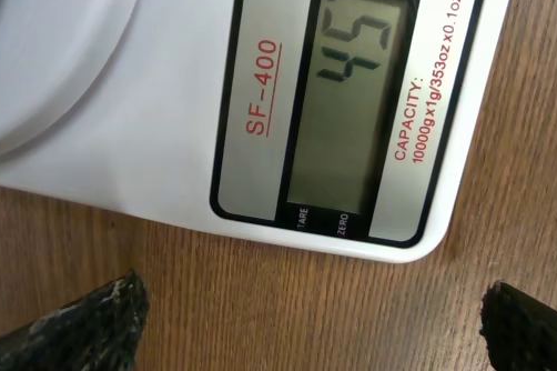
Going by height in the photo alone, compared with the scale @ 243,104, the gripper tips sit lower.
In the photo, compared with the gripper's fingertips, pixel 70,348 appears lower.
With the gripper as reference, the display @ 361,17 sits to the right.
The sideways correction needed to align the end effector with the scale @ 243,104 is 18 mm left.
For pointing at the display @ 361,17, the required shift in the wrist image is up.
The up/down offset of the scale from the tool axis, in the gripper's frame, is 48 mm up.
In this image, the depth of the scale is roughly 87 mm.
